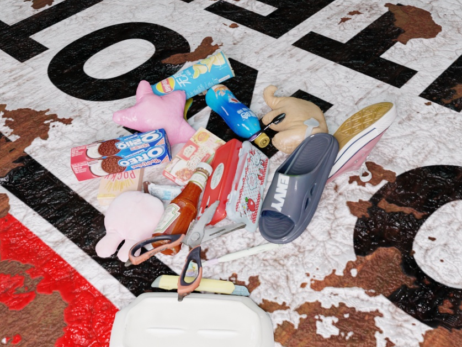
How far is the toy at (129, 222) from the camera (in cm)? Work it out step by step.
Edges: (139, 191), (106, 257)
Actual size parallel to the image plane ≈ 14.5 cm
Size in the image = √((139 - 106)² + (257 - 191)²) = 74 px
Focal length ≈ 510 px
Depth = focal length · actual size / size in the image = 510 · 14.5 / 74 = 99.9 cm
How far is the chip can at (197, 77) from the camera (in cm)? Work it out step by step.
Edges: (155, 94), (227, 58)
Actual size parallel to the image plane ≈ 19.9 cm
Size in the image = √((227 - 155)² + (94 - 58)²) = 80 px
Depth = focal length · actual size / size in the image = 510 · 19.9 / 80 = 126.9 cm
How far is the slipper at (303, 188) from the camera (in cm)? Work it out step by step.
Edges: (319, 132), (276, 244)
Actual size parallel to the image plane ≈ 23.3 cm
Size in the image = √((319 - 276)² + (244 - 132)²) = 120 px
Depth = focal length · actual size / size in the image = 510 · 23.3 / 120 = 99.0 cm
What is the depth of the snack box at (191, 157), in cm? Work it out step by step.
Edges: (214, 134), (172, 181)
Actual size parallel to the image plane ≈ 13.7 cm
Size in the image = √((214 - 172)² + (181 - 134)²) = 63 px
Depth = focal length · actual size / size in the image = 510 · 13.7 / 63 = 110.9 cm
